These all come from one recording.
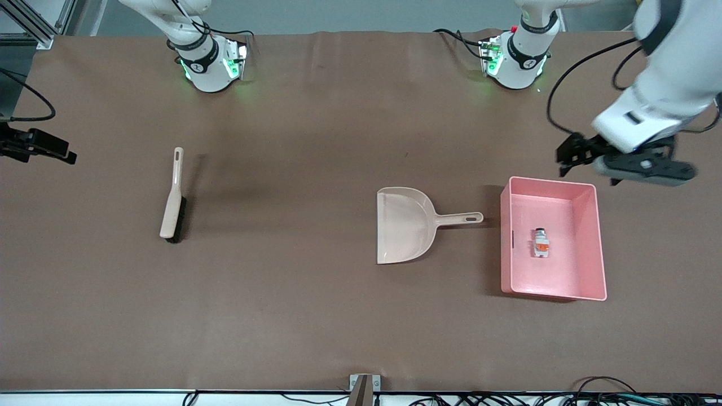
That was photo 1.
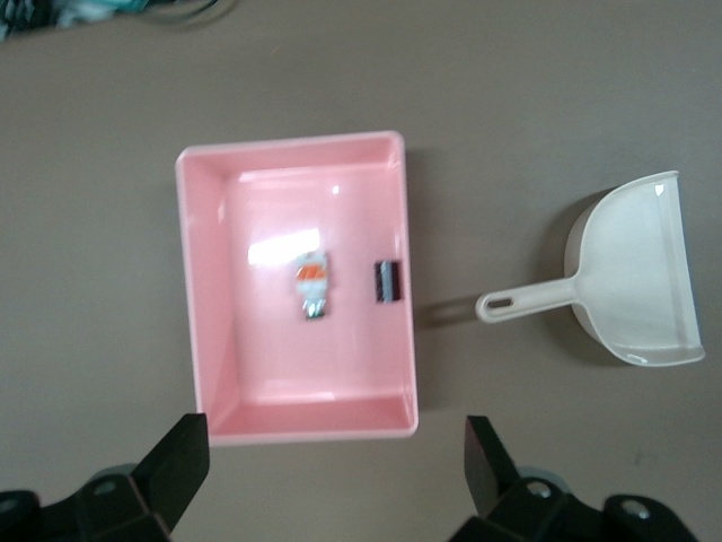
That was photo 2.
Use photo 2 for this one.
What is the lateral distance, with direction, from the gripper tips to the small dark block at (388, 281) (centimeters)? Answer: 4 centimetres to the right
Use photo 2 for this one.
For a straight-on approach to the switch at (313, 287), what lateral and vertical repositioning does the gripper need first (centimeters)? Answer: 6 centimetres to the left, then 1 centimetre up
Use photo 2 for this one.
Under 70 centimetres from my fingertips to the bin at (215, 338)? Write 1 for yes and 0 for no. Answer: 1
